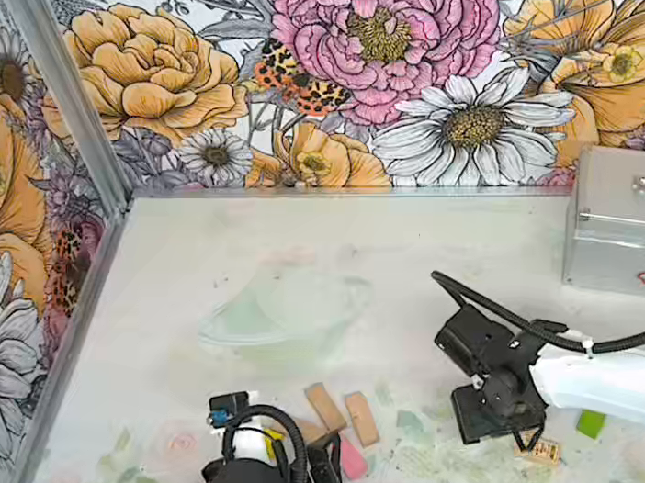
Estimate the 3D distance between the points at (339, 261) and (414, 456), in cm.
35.8
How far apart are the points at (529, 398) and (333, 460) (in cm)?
22.3
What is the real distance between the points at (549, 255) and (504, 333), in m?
0.376
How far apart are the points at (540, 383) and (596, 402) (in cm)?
5.6
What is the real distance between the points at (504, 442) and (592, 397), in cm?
33.1
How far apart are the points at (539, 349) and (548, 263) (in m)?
0.455
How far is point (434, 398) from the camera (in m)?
0.978
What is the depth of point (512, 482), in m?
0.907
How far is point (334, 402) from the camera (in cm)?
97.3
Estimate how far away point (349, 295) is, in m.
1.105
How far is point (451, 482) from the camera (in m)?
0.911
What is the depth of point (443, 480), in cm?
91.1
